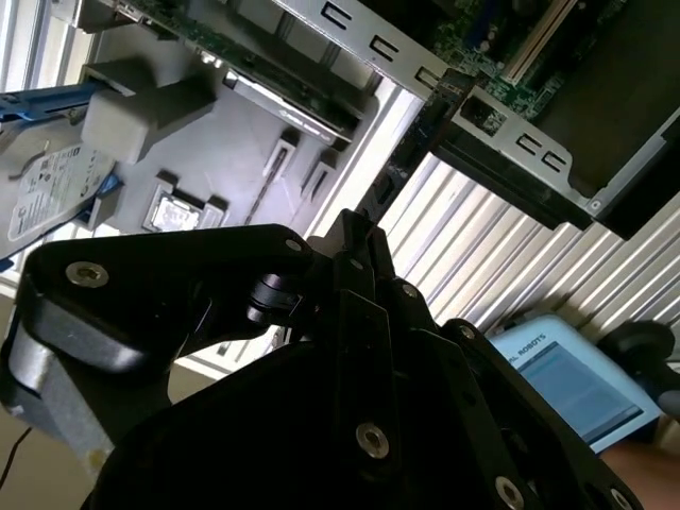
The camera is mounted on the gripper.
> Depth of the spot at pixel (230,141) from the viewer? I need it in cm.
34.6 cm
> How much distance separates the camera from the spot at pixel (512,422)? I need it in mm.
94 mm
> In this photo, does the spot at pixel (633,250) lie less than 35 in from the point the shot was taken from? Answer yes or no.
yes
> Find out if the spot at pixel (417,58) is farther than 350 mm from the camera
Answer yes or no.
no
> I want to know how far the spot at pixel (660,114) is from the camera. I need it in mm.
196 mm
